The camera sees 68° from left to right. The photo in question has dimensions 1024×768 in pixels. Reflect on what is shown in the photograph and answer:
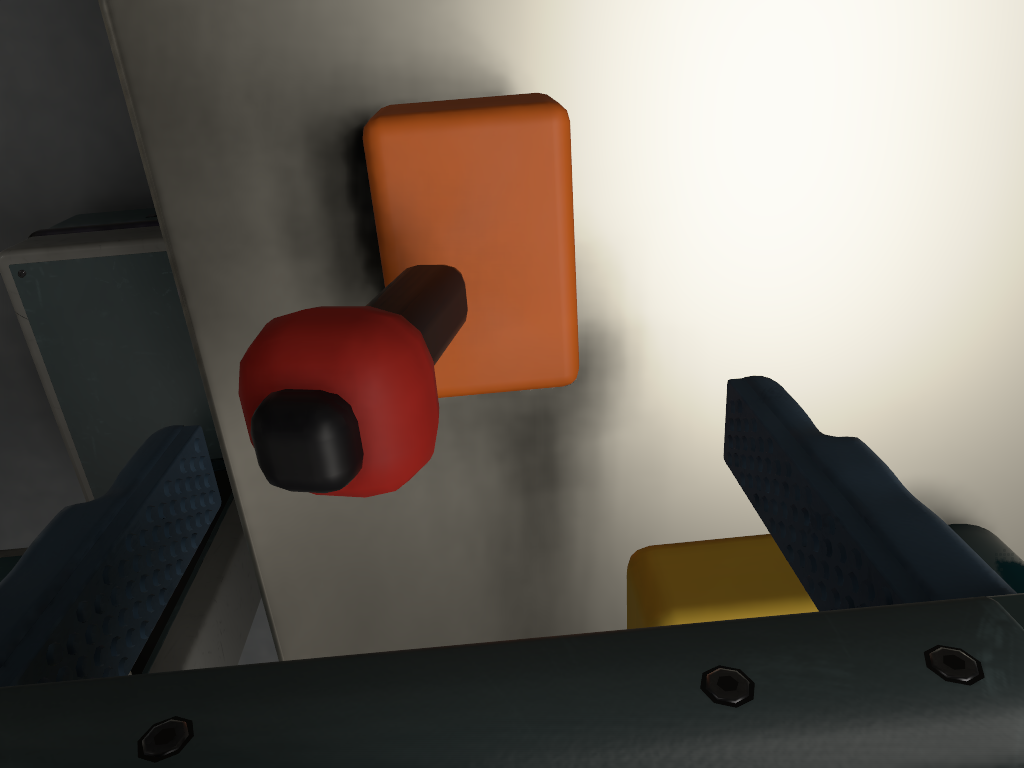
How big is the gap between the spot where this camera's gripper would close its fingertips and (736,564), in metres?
0.151

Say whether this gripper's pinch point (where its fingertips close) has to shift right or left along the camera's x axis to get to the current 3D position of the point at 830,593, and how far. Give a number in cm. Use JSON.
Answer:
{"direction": "right", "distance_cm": 5.8}

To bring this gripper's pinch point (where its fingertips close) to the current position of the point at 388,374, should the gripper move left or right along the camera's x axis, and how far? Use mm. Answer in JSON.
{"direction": "left", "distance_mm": 20}

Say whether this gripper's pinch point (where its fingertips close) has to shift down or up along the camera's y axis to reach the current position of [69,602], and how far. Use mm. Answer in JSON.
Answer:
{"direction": "down", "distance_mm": 18}

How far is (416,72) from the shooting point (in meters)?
0.355

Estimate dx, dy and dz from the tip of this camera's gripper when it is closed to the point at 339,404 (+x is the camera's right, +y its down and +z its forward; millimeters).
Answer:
(-31, -8, 11)

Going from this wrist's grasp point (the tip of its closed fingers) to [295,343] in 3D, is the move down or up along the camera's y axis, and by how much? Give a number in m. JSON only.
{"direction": "up", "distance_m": 0.022}

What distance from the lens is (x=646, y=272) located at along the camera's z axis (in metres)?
0.404

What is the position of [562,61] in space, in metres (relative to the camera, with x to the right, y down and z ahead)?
(0.024, -0.153, 0.357)

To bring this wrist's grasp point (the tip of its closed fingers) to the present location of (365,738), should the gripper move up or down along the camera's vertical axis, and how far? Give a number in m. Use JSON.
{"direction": "down", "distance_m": 0.018}

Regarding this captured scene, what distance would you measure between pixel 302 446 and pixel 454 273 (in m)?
0.110

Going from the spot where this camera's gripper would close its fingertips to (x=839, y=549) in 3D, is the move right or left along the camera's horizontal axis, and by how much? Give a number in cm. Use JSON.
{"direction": "right", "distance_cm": 5.7}

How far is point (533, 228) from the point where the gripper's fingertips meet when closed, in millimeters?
156

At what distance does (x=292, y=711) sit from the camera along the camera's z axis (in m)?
0.069

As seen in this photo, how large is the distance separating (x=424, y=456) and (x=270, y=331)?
1.96 inches

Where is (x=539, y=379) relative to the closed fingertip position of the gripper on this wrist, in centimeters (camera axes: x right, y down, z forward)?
(2.1, -1.4, 16.4)

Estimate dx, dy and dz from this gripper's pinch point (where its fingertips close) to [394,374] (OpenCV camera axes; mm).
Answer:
(-19, -15, 16)

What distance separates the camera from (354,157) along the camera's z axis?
1.212ft

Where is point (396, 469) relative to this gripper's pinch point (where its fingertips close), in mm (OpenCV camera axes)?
(-20, 9, 25)

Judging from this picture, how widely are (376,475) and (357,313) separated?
0.040 metres
